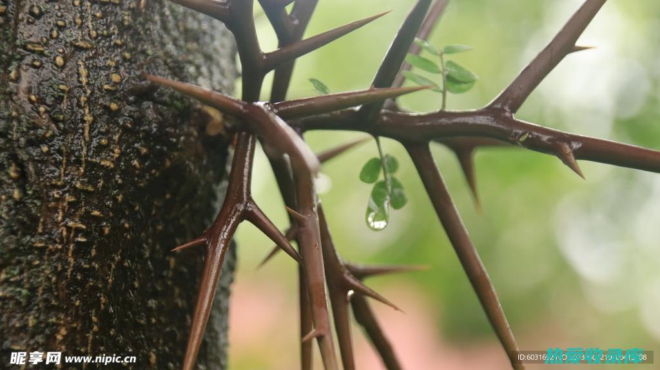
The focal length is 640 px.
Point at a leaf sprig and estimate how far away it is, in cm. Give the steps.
Position in the image: (382, 189)
Edges: (379, 139), (382, 229)
Size in pixels = sqrt((382 - 379)^2 + (229 - 139)^2) = 90 px
Actual size ≈ 2.1 cm
Depth = focal length * actual size / size in pixels = 640 * 2.1 / 90 = 14.9 cm
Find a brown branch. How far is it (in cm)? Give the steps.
Position in the image: (462, 244)
Edges: (414, 145), (521, 368)
Size in pixels = sqrt((521 - 414)^2 + (368 - 145)^2) = 247 px
Actual size ≈ 5.4 cm
Depth = focal length * actual size / size in pixels = 640 * 5.4 / 247 = 14.0 cm
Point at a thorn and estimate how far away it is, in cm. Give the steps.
Position in the image: (338, 101)
Edges: (277, 112), (430, 85)
Size in pixels = sqrt((430 - 277)^2 + (112 - 85)^2) = 155 px
Actual size ≈ 2.9 cm
Depth = focal length * actual size / size in pixels = 640 * 2.9 / 155 = 12.0 cm
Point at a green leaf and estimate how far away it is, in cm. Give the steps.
Position in the image: (421, 80)
Edges: (402, 72), (441, 89)
Size in pixels = sqrt((441 - 402)^2 + (89 - 72)^2) = 43 px
Actual size ≈ 1.0 cm
Depth = focal length * actual size / size in pixels = 640 * 1.0 / 43 = 14.9 cm
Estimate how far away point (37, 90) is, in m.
0.120
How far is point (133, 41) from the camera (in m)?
0.136
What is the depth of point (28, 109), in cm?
11.8
